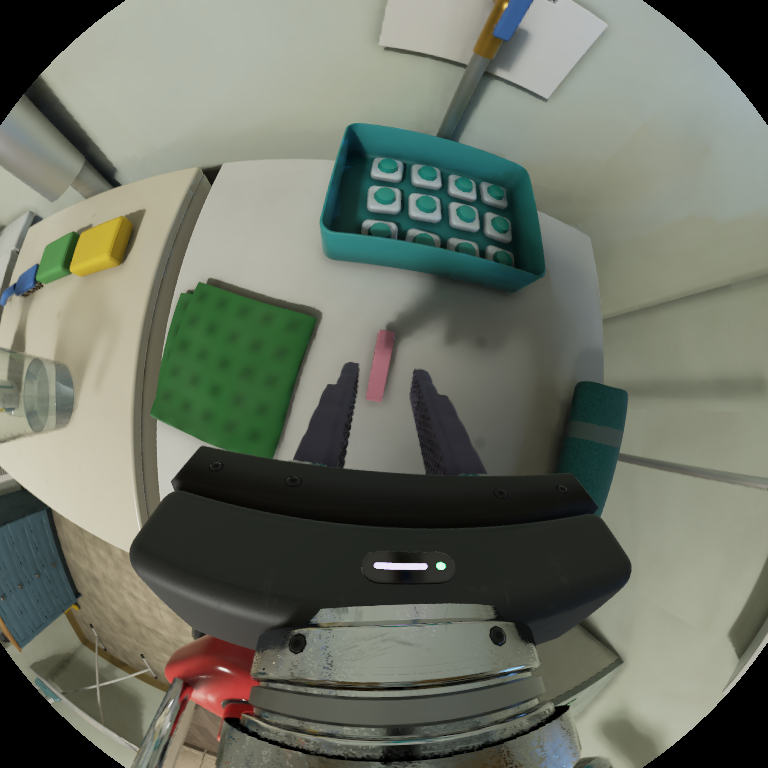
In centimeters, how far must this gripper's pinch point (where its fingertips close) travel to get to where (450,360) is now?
11.4

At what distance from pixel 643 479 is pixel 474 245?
2.983ft

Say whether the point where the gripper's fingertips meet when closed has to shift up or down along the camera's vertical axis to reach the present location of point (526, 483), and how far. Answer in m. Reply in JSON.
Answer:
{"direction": "down", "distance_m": 0.034}

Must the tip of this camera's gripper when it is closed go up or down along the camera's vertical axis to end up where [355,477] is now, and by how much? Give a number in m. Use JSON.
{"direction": "down", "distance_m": 0.028}

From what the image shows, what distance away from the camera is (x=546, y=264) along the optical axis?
1.055 feet

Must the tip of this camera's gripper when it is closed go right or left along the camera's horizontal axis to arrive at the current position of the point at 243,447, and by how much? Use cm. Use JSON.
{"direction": "left", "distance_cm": 14.0}

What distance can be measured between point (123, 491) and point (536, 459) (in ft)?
1.77

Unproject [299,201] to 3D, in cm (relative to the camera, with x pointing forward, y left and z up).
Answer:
(27.6, 10.2, 22.0)

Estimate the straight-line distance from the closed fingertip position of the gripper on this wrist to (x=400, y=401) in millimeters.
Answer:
81

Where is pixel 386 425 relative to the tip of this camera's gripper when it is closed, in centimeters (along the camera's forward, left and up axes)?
(7.4, -0.2, -4.5)

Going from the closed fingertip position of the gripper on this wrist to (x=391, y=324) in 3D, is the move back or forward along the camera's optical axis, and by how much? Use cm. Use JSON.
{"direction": "forward", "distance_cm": 7.8}

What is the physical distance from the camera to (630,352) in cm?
69.7

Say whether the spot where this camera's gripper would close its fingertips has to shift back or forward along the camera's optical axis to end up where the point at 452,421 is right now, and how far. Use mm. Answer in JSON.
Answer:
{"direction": "back", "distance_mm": 75}

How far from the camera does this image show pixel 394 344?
0.29 meters

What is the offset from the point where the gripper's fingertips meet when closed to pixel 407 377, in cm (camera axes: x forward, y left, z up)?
(7.9, -2.3, 0.4)

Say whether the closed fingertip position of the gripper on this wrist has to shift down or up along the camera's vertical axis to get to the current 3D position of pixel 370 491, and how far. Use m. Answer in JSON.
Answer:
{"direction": "down", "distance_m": 0.031}

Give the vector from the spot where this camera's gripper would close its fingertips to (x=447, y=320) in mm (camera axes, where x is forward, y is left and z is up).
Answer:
(87, -69, 67)

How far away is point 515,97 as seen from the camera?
17.9 cm

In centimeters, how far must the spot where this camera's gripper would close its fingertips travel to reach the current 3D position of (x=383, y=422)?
8.5

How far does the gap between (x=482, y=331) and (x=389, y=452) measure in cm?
17.0
